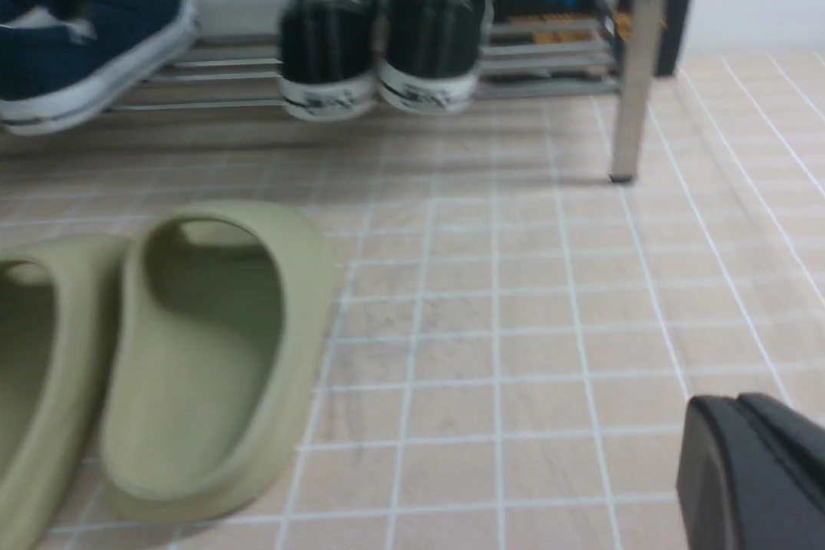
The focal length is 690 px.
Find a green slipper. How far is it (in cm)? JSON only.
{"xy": [229, 273], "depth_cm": 43.8}
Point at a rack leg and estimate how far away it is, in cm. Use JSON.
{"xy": [643, 59], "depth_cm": 48.3}
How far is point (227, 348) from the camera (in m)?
0.387
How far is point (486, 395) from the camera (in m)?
0.367
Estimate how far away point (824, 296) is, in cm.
40.9
